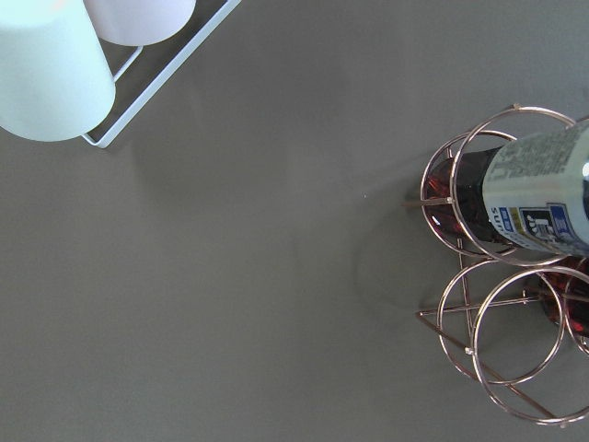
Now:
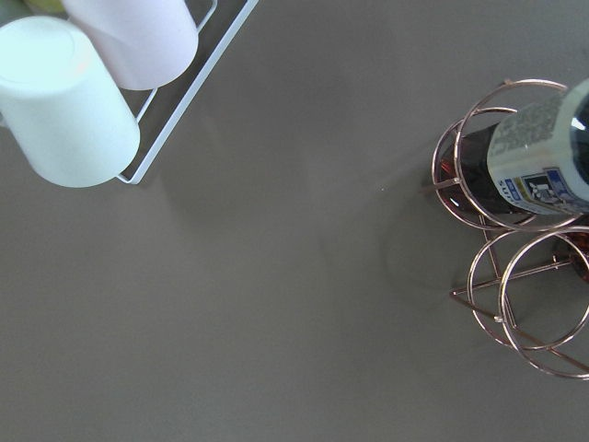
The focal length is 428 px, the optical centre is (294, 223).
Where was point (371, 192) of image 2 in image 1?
[353, 197]
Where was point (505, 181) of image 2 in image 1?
[499, 209]
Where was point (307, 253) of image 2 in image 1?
[277, 250]
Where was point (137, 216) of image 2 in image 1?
[99, 183]
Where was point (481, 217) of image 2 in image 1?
[460, 241]
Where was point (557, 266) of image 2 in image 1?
[525, 301]
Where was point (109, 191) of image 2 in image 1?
[72, 151]
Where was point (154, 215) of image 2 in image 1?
[117, 184]
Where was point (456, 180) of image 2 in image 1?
[449, 199]
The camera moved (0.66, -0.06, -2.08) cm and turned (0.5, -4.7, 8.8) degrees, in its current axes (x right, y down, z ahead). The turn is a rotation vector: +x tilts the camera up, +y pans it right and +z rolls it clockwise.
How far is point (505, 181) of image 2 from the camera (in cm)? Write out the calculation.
Same point in image 1: (499, 209)
Lens distortion: small
With the camera's turn undone = (499, 209) rotated by (-0.5, 4.7, -8.8) degrees = (539, 177)
Disparity in x = 539 - 505 = 34 px
Pixels from centre = 539 - 294 = 245 px
Depth = (focal length * move right - pixels from centre * move ahead) / disparity = (428 * 0.66 - 245 * (-2.08)) / 34 = (282.48 - (-509.6)) / 34 = 792.08 / 34 = 23.3 cm
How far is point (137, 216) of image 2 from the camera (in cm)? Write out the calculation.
Same point in image 1: (99, 183)
Lens distortion: small
With the camera's turn undone = (99, 183) rotated by (-0.5, 4.7, -8.8) degrees = (137, 215)
Disparity in y = 215 - 216 = -1 px, too small to triangulate
Depth ≈ 37.1 cm
